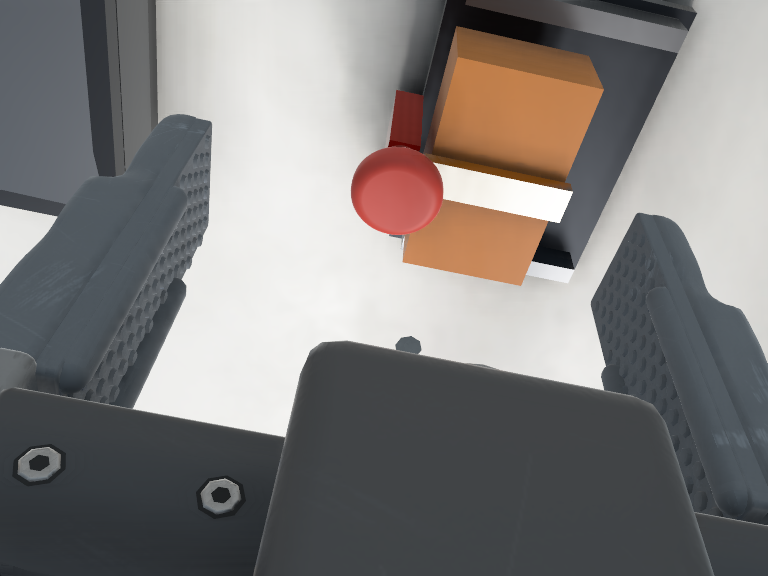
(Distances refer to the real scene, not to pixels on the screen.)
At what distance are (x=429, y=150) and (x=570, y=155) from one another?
0.045 meters

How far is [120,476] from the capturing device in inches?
2.64

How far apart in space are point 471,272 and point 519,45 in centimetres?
7.8

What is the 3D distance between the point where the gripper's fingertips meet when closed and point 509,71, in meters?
0.068

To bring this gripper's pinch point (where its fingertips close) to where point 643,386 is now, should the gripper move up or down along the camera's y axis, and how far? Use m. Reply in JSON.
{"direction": "down", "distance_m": 0.035}

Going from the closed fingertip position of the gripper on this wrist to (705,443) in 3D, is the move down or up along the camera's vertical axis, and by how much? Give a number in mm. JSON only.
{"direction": "down", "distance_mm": 40}

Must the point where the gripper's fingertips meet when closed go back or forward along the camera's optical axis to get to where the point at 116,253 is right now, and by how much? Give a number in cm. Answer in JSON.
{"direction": "back", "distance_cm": 5.0}

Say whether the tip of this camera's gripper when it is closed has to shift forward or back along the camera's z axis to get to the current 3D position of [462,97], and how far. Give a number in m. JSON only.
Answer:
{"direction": "forward", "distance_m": 0.046}

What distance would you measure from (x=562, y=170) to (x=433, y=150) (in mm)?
42

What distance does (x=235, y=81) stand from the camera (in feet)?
0.829

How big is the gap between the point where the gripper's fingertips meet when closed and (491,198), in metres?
0.068

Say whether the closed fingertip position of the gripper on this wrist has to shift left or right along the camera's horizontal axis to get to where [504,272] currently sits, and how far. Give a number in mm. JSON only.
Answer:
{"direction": "right", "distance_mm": 36}

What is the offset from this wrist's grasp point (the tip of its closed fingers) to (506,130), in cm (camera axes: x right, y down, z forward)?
(3.0, -3.2, 5.2)

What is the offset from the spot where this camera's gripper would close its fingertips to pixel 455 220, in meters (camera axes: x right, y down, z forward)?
(0.017, -0.007, 0.074)

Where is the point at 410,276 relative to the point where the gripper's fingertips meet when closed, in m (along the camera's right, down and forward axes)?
(0.005, 0.011, 0.147)

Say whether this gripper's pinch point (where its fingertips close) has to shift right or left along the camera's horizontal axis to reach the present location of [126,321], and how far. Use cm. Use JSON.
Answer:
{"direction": "left", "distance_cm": 5.0}

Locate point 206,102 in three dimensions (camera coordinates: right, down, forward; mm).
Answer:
(-68, -71, 259)

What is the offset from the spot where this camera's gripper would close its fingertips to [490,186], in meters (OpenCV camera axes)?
(0.027, -0.016, 0.059)

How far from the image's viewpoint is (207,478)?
0.069 metres

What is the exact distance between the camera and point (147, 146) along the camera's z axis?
132 mm
